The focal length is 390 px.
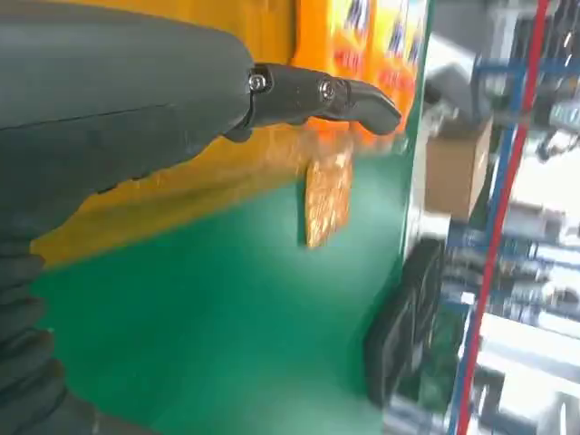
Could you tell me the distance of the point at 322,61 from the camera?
36.3 cm

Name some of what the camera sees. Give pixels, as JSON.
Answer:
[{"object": "sheet", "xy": [196, 190]}]

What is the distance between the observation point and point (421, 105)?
850 millimetres

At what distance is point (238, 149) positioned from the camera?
0.365 meters

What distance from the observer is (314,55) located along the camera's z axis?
1.212ft

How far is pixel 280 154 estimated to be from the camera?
1.382 feet

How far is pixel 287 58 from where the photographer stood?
401 mm

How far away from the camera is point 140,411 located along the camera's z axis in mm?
304

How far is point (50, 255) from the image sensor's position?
23.2cm
